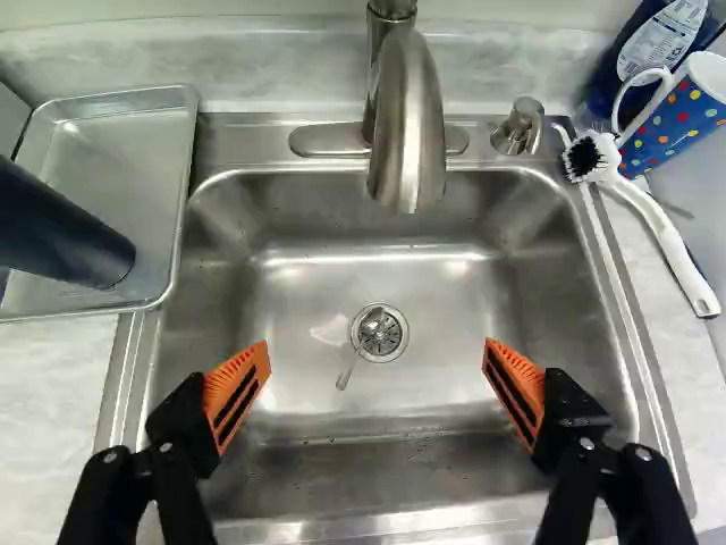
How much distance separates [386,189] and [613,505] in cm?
18.3

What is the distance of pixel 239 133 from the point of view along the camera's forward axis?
0.391 m

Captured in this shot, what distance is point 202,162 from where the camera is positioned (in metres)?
0.373

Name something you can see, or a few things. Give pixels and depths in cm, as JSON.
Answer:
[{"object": "small metal utensil", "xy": [361, 349], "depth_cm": 51.3}, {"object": "faucet", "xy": [408, 124], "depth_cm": 15.7}, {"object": "white-handled brush", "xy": [670, 237], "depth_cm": 34.6}, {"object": "cup", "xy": [68, 233], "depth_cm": 23.7}, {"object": "blue mug", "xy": [675, 124], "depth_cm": 30.4}, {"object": "sink", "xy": [509, 266], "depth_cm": 52.5}]

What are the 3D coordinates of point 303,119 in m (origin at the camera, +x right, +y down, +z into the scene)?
(-0.104, -0.242, 0.402)

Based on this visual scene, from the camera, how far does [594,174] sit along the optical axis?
361 millimetres

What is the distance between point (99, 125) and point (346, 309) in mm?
471

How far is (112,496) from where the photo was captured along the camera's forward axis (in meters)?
0.089

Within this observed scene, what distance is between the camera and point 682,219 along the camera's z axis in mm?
398

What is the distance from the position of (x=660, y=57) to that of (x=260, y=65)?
50.4 cm

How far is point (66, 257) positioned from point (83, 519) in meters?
0.274

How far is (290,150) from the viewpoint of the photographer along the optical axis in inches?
15.17

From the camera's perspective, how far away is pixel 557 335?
0.412 metres

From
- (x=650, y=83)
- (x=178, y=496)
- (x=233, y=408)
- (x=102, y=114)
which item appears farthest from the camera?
(x=102, y=114)

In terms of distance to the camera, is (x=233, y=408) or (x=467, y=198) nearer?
(x=233, y=408)

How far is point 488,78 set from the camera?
39.6 cm

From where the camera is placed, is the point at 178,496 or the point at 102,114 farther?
the point at 102,114

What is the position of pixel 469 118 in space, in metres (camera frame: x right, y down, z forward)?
(0.149, -0.256, 0.422)
